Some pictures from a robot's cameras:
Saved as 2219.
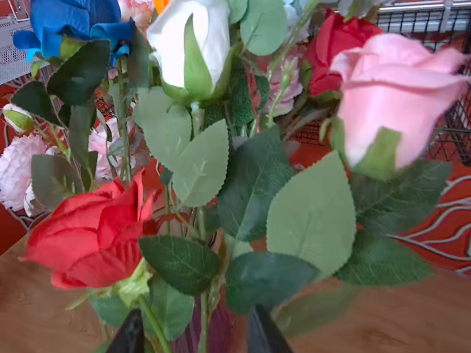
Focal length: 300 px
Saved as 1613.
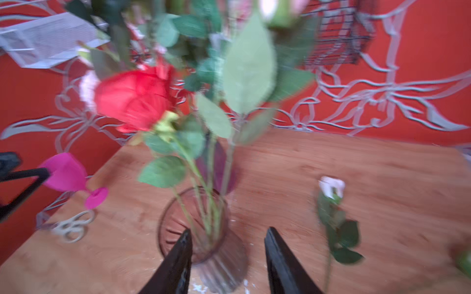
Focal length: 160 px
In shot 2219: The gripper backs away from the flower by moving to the left.
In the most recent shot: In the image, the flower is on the left.
